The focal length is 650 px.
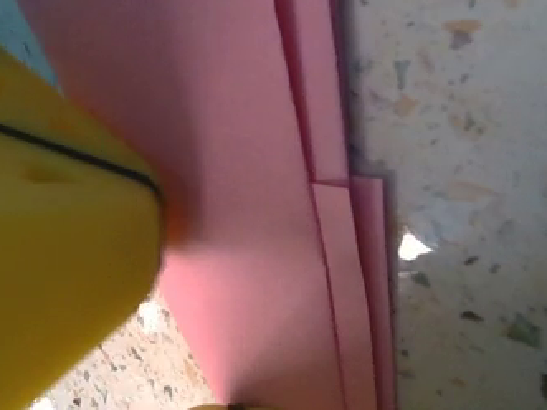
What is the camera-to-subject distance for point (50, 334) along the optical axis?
0.07m

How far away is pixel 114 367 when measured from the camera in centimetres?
11.7

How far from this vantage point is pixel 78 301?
0.221ft

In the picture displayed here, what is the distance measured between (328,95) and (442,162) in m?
0.01

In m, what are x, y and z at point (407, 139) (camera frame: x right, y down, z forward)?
(0.014, -0.007, 0.067)

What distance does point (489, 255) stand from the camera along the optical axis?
6.5 cm

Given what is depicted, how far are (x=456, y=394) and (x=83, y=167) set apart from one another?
0.05 m

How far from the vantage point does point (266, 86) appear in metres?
0.07

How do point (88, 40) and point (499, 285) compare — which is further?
point (88, 40)

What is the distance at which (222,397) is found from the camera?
0.10 m

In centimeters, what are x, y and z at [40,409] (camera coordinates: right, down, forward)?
(-5.2, 4.6, 14.2)

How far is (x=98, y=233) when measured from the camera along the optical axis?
0.07 metres

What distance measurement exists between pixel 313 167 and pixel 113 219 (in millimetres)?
23

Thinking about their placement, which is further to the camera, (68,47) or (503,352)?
(68,47)

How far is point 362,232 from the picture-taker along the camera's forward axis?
72 millimetres
